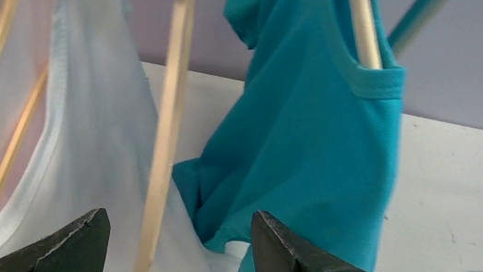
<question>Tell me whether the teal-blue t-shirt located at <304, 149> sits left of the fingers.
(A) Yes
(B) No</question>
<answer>B</answer>
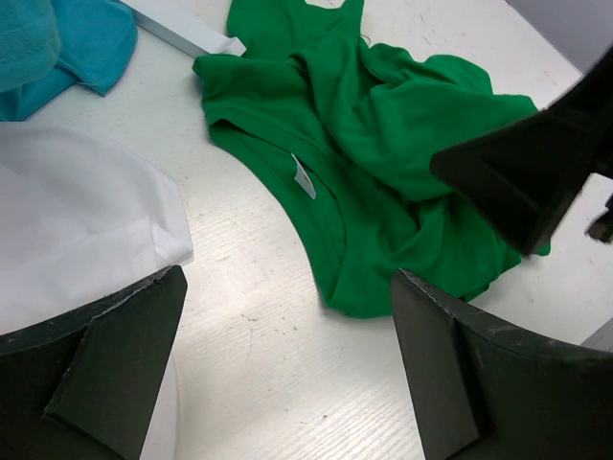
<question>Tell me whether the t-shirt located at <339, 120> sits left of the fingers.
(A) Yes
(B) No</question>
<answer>B</answer>
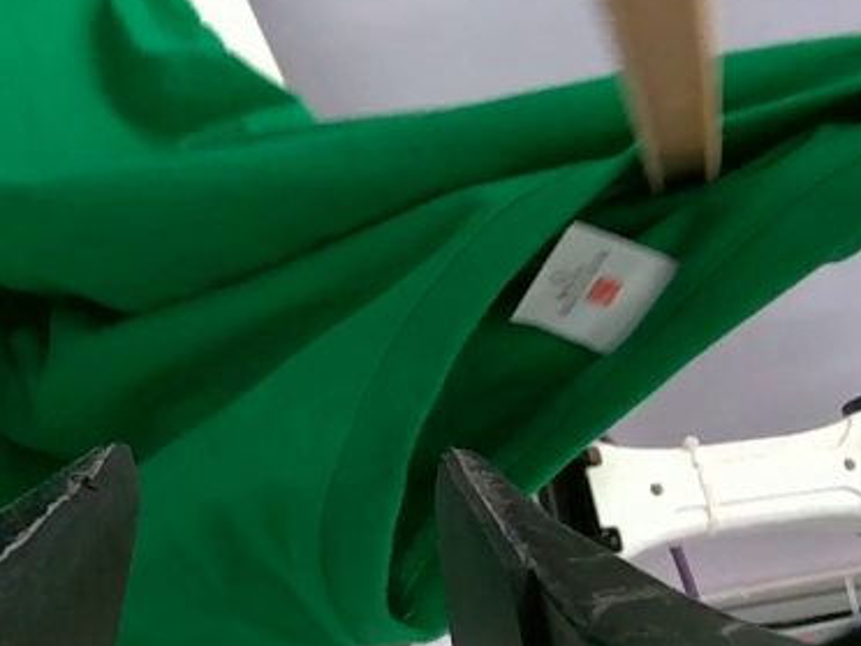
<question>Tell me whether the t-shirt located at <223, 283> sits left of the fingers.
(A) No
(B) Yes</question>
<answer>B</answer>
